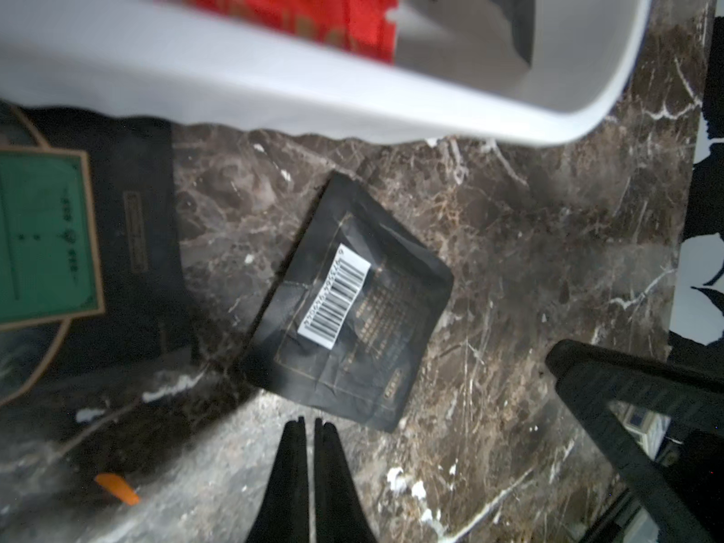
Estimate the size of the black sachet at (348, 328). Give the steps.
Actual span ~ 8.0 cm
Edge pixels: (313, 406), (397, 221)
Span in the image = sqrt((397 - 313)**2 + (406 - 221)**2) = 203 px
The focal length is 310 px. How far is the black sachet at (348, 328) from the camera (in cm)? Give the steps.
Depth = focal length * actual span / span in the image = 310 * 8.0 / 203 = 12.2 cm
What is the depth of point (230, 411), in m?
0.10
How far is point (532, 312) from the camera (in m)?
0.20
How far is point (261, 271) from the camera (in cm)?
10.4
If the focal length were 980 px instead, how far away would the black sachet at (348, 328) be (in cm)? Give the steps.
Depth = focal length * actual span / span in the image = 980 * 8.0 / 203 = 38.6 cm
